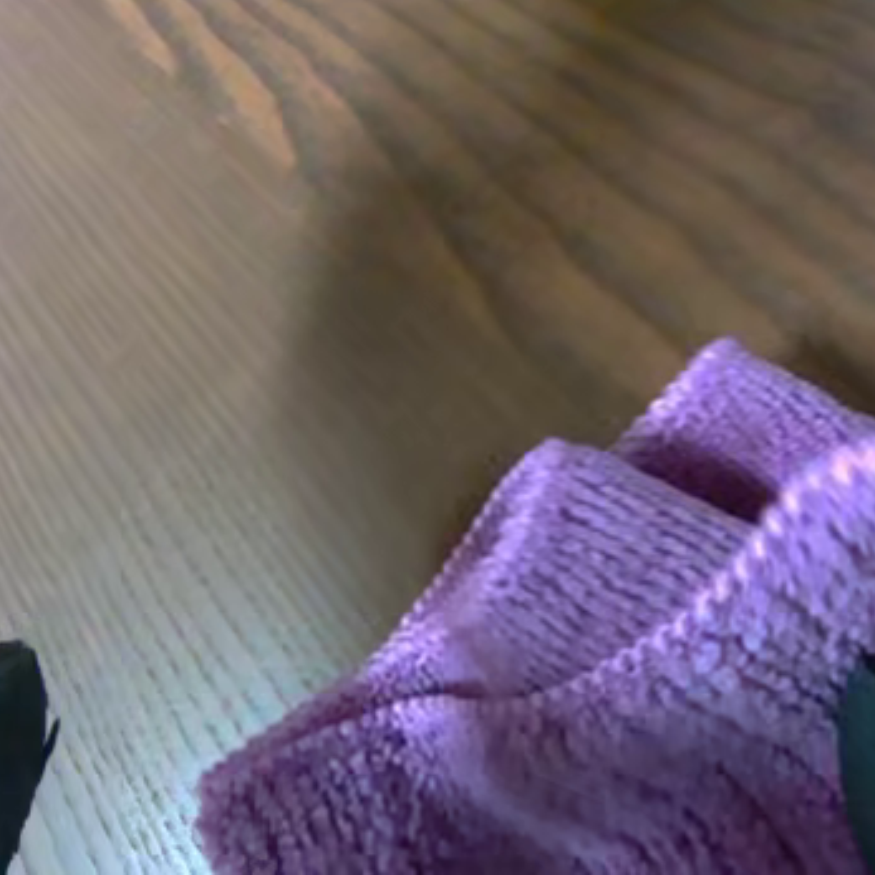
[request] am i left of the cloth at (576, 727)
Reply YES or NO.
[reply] YES
